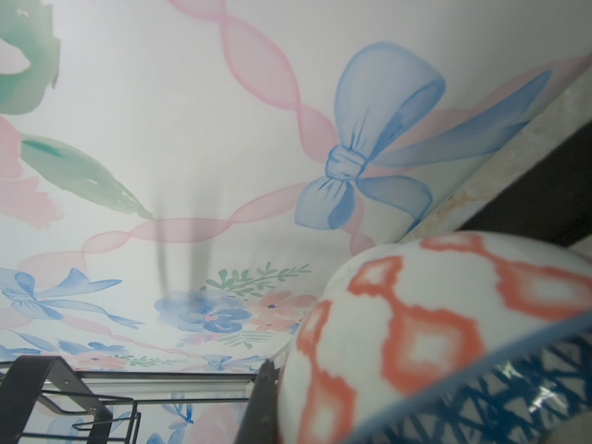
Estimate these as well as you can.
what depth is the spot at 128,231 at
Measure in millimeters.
Roughly 232 millimeters from the viewpoint.
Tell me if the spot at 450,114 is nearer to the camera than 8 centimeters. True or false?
False
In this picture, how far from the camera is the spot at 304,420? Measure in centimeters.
Depth: 6.0 centimeters.
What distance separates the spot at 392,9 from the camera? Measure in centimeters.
12.8 centimeters from the camera.
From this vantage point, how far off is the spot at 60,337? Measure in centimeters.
Around 41.5 centimeters.
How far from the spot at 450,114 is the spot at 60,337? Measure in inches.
Roughly 23.5 inches in a straight line.
